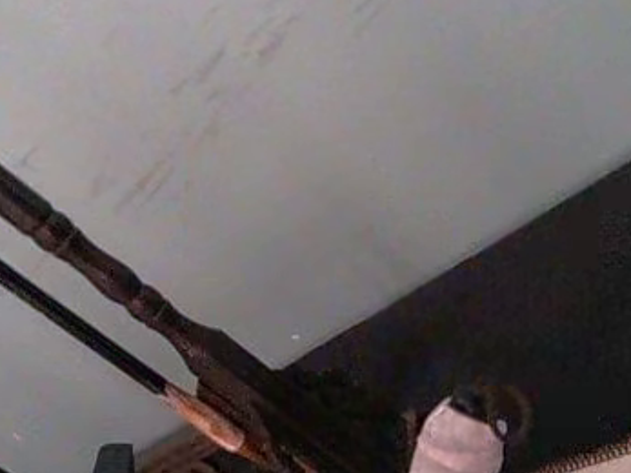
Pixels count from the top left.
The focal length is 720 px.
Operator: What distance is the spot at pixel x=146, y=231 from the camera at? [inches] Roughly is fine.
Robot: 17 in.
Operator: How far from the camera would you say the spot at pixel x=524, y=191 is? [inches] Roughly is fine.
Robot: 16 in.
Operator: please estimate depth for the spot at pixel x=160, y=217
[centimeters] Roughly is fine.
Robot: 43 cm.
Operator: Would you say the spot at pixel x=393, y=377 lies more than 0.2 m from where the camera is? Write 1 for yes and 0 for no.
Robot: 1
